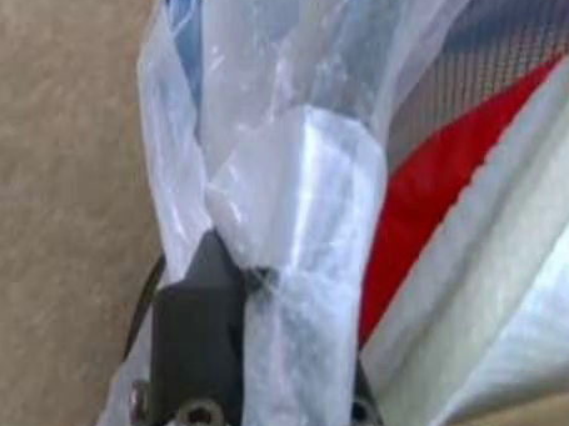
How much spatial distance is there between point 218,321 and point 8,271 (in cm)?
25.6

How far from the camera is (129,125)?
0.38m

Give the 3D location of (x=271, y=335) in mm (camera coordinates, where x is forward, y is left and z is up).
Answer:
(110, 3, -17)

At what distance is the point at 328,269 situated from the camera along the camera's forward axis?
11.3 cm

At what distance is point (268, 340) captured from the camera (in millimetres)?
109

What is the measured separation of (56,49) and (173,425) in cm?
31.9

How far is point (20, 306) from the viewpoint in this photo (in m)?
0.33

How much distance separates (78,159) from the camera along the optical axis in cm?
35.7

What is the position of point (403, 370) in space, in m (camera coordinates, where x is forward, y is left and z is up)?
(0.146, -0.027, -0.028)

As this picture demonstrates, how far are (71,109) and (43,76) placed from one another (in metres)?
0.03

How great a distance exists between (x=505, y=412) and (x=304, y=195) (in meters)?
0.07

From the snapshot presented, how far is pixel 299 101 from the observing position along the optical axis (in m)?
0.12

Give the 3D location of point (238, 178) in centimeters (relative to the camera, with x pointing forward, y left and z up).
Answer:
(13.3, 1.0, 0.6)

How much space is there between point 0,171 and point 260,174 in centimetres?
26.9

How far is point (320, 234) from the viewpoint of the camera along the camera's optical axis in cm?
11.4

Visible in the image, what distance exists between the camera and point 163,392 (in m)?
0.11

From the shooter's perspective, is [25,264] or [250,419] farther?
[25,264]

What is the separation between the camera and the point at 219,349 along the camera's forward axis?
0.11 metres

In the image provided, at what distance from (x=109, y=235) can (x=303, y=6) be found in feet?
0.81
